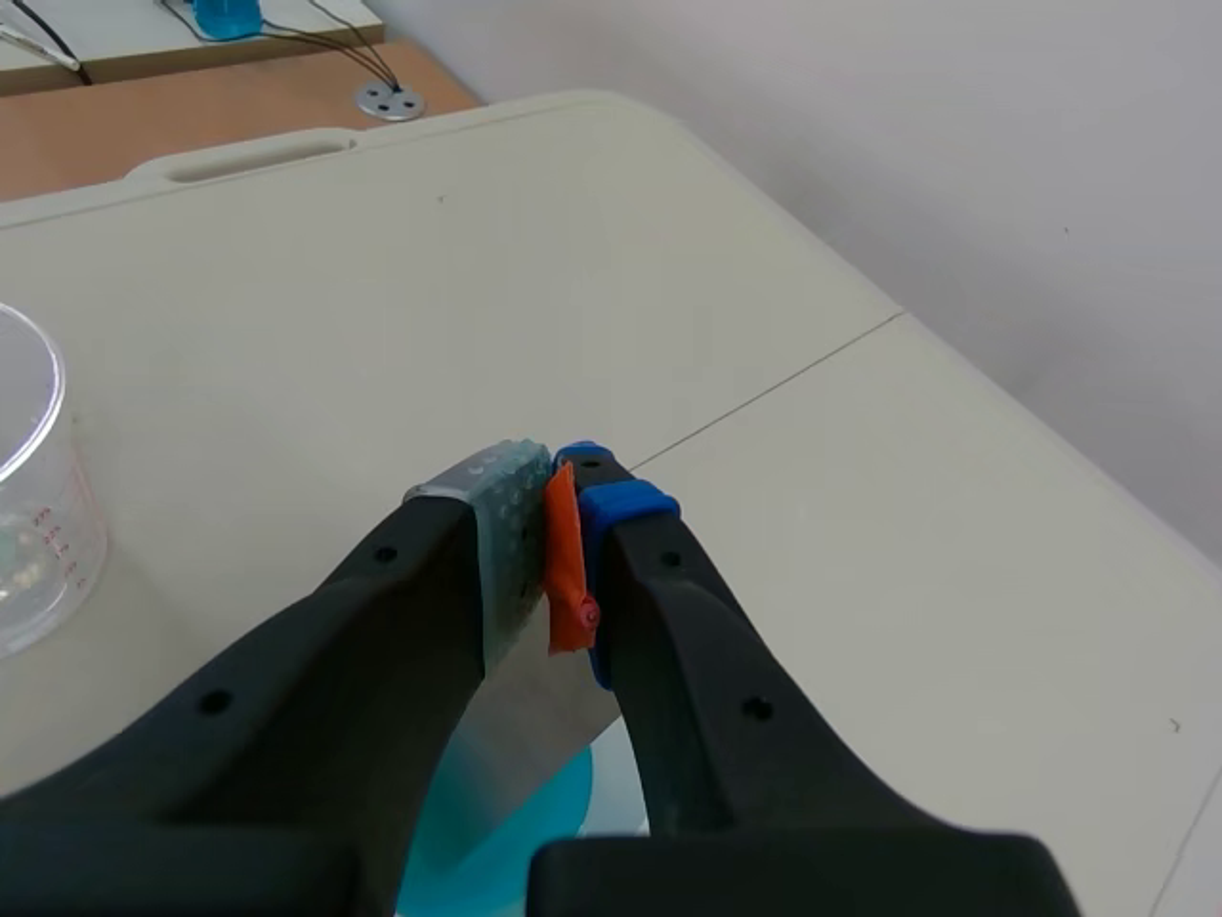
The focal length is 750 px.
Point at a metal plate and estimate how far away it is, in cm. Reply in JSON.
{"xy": [384, 104], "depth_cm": 82.6}
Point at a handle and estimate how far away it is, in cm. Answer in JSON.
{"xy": [243, 157], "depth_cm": 40.6}
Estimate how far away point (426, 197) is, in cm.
40.9
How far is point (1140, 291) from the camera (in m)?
0.475
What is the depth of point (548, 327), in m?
0.373
